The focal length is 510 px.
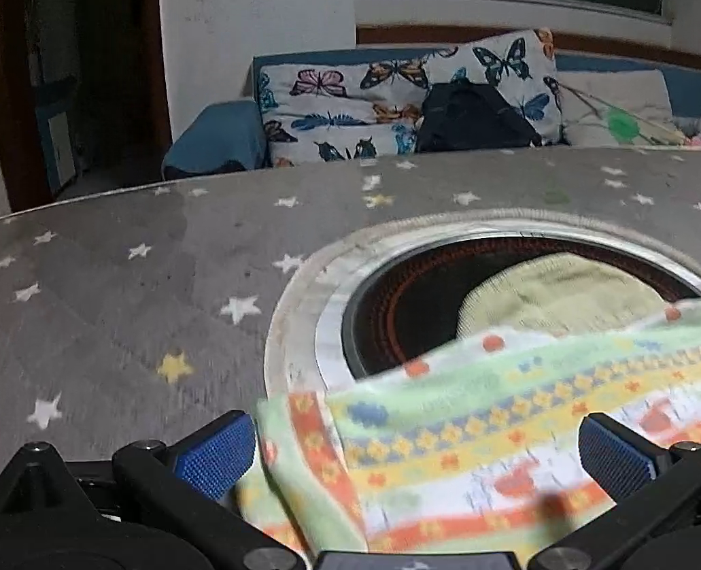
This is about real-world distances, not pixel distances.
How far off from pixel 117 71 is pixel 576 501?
415.7 centimetres

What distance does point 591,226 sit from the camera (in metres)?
0.376

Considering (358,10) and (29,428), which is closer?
(29,428)

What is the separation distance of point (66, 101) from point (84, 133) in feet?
1.089

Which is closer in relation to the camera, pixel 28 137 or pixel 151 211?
pixel 151 211

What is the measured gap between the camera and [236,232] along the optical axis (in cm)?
39.5

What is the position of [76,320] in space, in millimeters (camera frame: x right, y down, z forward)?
(-179, 22, 293)

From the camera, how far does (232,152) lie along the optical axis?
4.169 feet

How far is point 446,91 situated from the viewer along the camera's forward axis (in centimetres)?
161.6

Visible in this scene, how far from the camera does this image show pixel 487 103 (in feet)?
5.227

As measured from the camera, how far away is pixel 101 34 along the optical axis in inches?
129.12

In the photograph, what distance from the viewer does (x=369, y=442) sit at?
0.180 m

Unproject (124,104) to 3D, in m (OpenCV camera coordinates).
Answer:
(-1.764, -1.355, 3.415)

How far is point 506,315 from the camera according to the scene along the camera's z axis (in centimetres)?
24.8

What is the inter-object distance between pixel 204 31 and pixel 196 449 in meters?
2.041

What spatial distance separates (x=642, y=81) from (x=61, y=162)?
3263 mm

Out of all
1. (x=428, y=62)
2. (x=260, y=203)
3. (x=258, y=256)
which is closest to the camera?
(x=258, y=256)

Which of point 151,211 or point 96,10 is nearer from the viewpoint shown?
point 151,211

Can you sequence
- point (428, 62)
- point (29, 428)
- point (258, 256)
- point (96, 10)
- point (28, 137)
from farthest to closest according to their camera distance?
point (96, 10) > point (28, 137) > point (428, 62) > point (258, 256) > point (29, 428)

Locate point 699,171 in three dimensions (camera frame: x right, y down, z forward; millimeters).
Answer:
(434, -148, 516)

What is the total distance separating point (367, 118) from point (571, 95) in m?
0.817

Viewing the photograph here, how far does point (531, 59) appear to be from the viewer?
172.5 cm

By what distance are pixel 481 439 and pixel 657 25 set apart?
10.626 feet
